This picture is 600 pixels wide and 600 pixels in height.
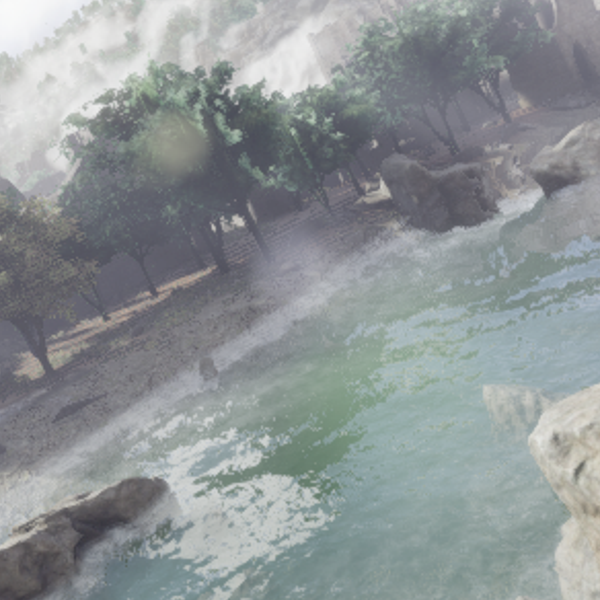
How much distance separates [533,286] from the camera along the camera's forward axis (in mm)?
25833

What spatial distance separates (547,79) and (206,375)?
4675 cm

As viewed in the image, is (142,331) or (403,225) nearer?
(142,331)

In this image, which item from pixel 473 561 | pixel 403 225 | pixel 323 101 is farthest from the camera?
pixel 323 101

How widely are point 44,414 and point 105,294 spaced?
2136 cm

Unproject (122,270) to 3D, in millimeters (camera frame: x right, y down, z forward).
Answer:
(-13234, -2318, 47589)

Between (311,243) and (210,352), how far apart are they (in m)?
13.3

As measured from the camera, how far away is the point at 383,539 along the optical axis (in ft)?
48.9

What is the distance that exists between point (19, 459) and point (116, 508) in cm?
861

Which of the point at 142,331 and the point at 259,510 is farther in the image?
the point at 142,331

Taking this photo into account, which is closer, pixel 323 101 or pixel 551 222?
pixel 551 222

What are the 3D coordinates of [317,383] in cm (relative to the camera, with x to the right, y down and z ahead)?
(47, 267, 2334)

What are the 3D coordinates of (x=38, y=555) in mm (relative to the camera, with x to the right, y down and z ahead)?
(-5759, 5450, 14760)

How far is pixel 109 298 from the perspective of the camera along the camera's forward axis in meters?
45.1

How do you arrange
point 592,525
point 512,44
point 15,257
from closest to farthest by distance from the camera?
1. point 592,525
2. point 15,257
3. point 512,44

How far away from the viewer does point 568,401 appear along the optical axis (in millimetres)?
10966

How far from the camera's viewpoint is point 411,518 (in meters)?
15.2

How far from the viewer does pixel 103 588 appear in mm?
15428

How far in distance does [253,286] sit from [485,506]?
20.4 m

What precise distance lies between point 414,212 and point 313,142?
751 cm

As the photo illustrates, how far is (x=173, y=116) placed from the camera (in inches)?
1312

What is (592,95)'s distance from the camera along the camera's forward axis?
184 ft

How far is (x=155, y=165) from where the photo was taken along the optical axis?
33151mm
